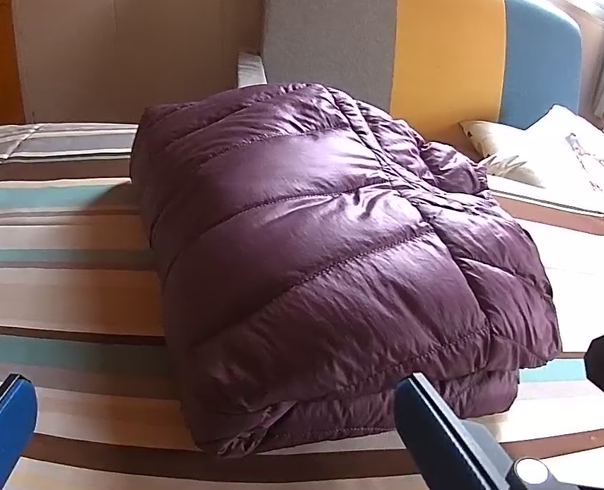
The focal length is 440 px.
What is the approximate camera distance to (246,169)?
31.2 centimetres

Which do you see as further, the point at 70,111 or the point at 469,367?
the point at 70,111

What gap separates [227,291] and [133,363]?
0.088 m

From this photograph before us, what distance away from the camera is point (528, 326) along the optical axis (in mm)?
244

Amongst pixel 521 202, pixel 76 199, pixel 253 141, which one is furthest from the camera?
pixel 521 202

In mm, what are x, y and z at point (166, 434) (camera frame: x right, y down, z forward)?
(-75, 111, 228)

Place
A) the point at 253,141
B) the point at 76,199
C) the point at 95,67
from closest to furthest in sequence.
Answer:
the point at 253,141, the point at 76,199, the point at 95,67

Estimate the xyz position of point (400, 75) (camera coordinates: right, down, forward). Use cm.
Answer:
(30.1, -48.1, 117.1)

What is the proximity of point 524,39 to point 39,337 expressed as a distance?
149.8 centimetres

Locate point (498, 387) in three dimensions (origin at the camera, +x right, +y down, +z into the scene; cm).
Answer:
(13.4, 9.0, 25.6)

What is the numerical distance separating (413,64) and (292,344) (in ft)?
3.775

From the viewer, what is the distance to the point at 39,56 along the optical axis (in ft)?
4.295

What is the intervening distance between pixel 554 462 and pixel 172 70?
1532 millimetres

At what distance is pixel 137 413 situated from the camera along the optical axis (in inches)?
9.24

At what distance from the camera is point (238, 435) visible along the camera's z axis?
20.3cm

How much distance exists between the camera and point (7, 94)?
1.268 metres

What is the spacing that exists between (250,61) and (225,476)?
1032 millimetres

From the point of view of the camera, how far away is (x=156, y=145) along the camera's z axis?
14.83 inches

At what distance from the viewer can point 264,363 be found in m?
0.214

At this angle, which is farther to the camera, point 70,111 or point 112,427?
point 70,111

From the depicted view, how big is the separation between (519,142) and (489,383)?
2.961 feet

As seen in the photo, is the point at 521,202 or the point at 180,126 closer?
the point at 180,126

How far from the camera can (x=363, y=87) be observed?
46.16 inches
